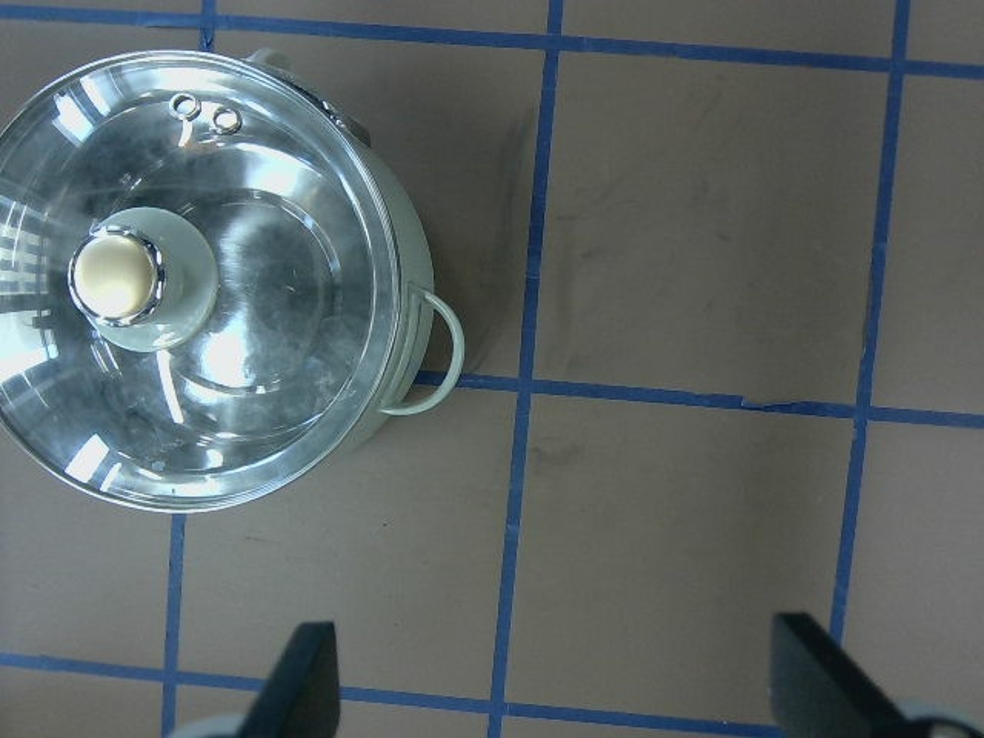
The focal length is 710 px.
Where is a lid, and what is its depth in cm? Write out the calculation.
Location: (200, 269)
Opposite edges: (199, 53), (199, 509)
Size in the image = 509 - 53 = 456 px
Real size ~ 23.8 cm
Distance from the camera = focal length * real size / size in the image = 710 * 23.8 / 456 = 37.1 cm
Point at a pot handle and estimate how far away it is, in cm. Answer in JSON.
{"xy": [408, 408], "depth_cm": 39.1}
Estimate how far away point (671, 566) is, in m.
0.513
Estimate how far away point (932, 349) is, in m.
0.497
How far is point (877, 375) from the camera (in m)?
0.499
